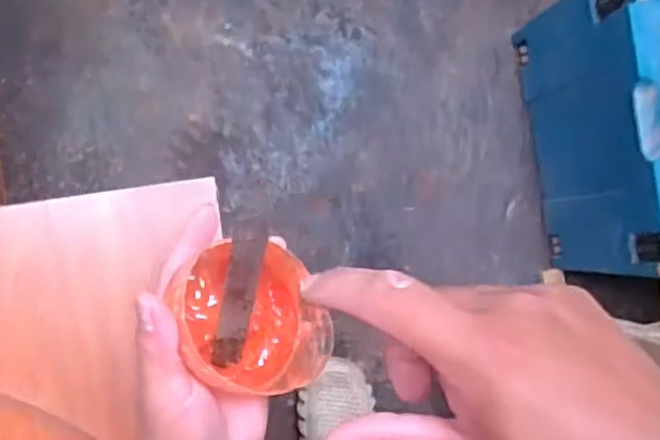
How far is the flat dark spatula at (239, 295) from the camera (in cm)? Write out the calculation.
Edges: (253, 224), (221, 368)
True size ~ 7.8 cm
Apparent size = sqrt((253 - 221)**2 + (368 - 224)**2) = 148 px
Focal length ~ 680 px
Distance = focal length * true size / apparent size = 680 * 7.8 / 148 = 35.8 cm
